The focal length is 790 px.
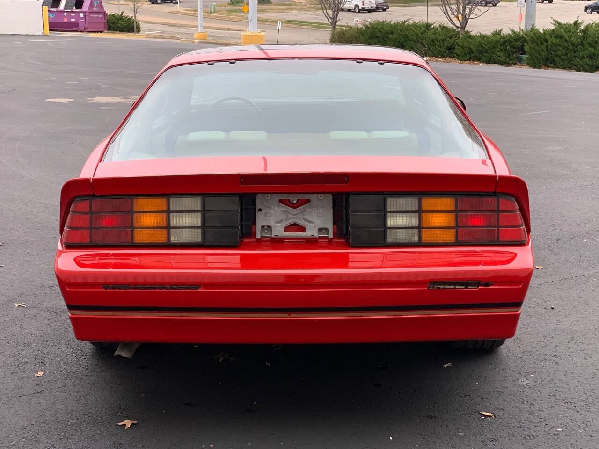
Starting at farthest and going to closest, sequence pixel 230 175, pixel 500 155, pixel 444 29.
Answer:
pixel 444 29
pixel 500 155
pixel 230 175

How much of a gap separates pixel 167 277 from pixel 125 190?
407 mm

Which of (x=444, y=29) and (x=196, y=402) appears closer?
(x=196, y=402)

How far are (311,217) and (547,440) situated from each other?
1321mm

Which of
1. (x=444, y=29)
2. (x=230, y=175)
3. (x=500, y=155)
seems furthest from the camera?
(x=444, y=29)

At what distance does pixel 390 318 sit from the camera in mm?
3199

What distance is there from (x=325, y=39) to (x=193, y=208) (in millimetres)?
41153

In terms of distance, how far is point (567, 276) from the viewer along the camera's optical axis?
541 centimetres

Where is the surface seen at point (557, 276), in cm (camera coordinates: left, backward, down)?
(-177, -542, 35)

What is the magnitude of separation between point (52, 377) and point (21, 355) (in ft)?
1.20

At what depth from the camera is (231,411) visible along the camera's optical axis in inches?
137

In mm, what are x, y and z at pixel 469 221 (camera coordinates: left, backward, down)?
(-701, -3262, -13)

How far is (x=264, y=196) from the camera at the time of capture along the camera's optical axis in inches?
128

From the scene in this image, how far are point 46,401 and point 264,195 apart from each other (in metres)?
1.39

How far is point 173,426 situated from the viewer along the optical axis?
335cm

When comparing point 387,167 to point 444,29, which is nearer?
point 387,167

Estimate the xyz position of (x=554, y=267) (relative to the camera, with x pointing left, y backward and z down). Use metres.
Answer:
(-1.81, -5.62, 0.30)

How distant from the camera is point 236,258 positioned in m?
3.17

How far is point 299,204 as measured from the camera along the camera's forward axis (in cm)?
324

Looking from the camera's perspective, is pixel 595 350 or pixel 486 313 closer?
pixel 486 313

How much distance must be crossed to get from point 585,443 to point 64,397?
89.3 inches

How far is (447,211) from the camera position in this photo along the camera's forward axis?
10.6 feet

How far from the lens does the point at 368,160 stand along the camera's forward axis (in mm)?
3268
